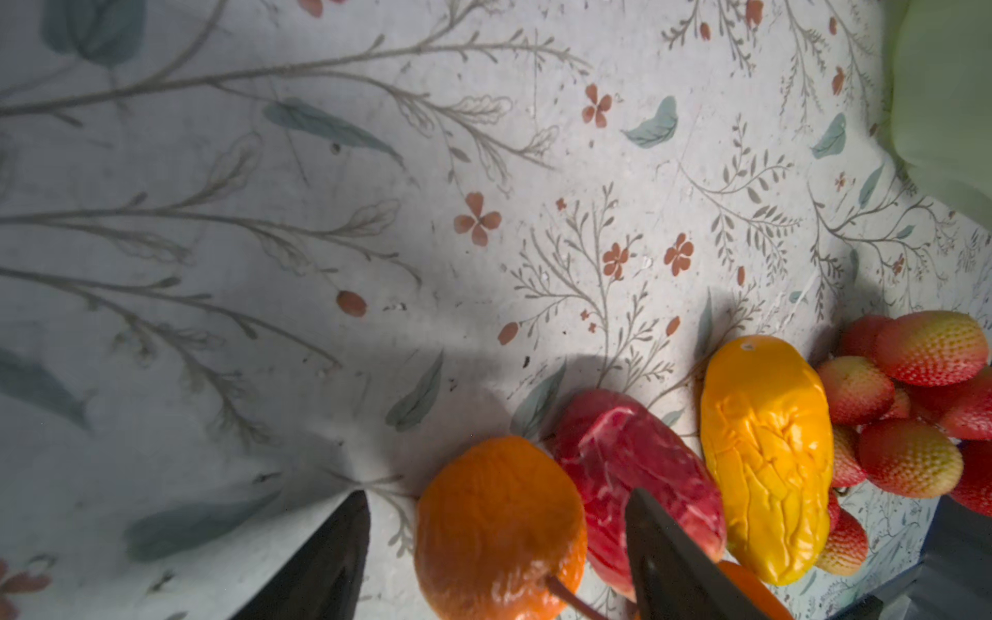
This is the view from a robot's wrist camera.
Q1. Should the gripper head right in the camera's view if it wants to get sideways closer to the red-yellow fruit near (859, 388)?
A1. Yes

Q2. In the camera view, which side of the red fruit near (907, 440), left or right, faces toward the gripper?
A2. Left

